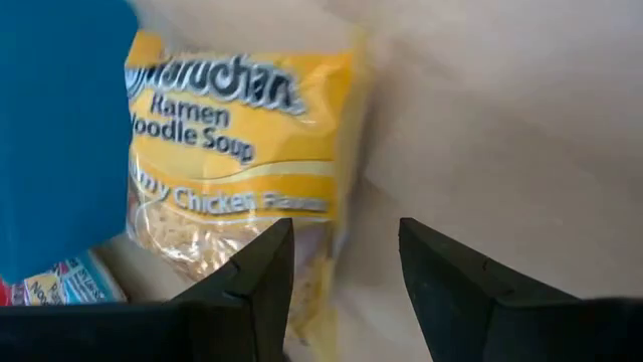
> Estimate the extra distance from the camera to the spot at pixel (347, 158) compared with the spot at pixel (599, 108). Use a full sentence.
The depth of the spot at pixel (347, 158) exceeds that of the spot at pixel (599, 108) by 3.2 cm.
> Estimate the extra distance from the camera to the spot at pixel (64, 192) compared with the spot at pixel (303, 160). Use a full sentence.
The depth of the spot at pixel (64, 192) exceeds that of the spot at pixel (303, 160) by 8.0 cm.
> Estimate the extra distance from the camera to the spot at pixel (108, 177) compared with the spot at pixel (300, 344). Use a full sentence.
The depth of the spot at pixel (108, 177) exceeds that of the spot at pixel (300, 344) by 4.2 cm.
